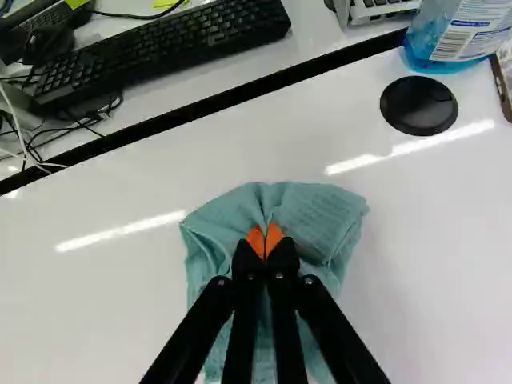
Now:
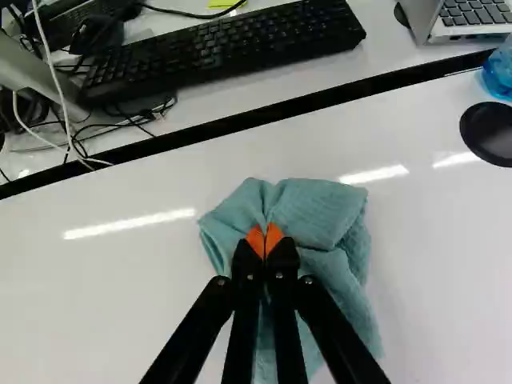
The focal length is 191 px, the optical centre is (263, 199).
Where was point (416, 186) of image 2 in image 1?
[338, 161]
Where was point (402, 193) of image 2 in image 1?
[325, 169]
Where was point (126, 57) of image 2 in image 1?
[73, 63]
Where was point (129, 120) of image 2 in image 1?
[78, 123]
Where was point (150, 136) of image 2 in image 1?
[99, 136]
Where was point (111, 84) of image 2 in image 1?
[59, 90]
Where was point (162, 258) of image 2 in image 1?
[113, 249]
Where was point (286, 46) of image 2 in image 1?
[217, 40]
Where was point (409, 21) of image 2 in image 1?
[334, 5]
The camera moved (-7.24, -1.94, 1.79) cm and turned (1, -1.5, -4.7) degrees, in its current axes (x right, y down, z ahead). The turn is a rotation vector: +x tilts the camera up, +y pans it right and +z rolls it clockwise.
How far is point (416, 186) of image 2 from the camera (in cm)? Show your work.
Same point in image 1: (338, 161)
Lens distortion: small
Corrected for the turn = (338, 161) rotated by (-1, 1.5, 4.7) degrees = (346, 171)
Shift in x = 346 − 416 = -70 px
Pixels from centre = 346 − 263 = 83 px
Depth = (focal length × move right − pixels from centre × move ahead) / shift = (191 × (-7.24) − 83 × 1.79) / (-70) = (-1382.84 − 148.57) / (-70) = -1531.41 / (-70) = 21.9 cm
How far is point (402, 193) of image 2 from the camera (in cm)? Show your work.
Same point in image 1: (325, 169)
Lens distortion: small
Corrected for the turn = (325, 169) rotated by (-1, 1.5, 4.7) degrees = (333, 178)
Shift in x = 333 − 402 = -69 px
Pixels from centre = 333 − 263 = 70 px
Depth = (focal length × move right − pixels from centre × move ahead) / shift = (191 × (-7.24) − 70 × 1.79) / (-69) = (-1382.84 − 125.3) / (-69) = -1508.14 / (-69) = 21.9 cm
